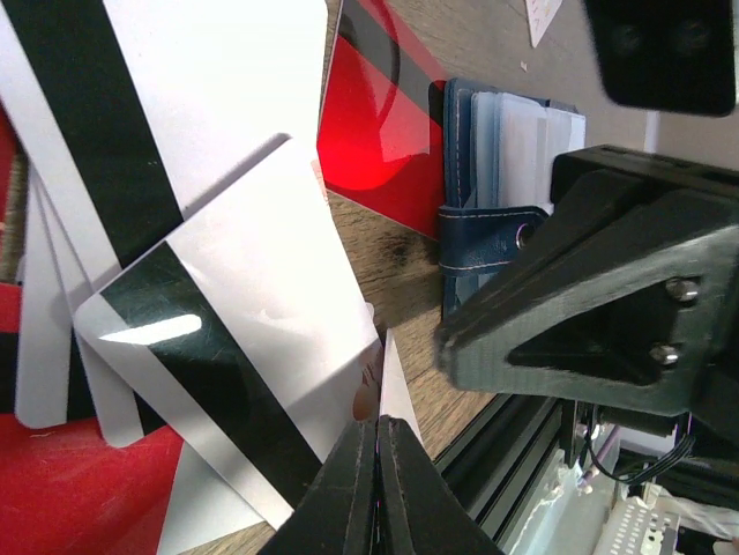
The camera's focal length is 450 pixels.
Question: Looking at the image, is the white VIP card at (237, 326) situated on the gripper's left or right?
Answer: Left

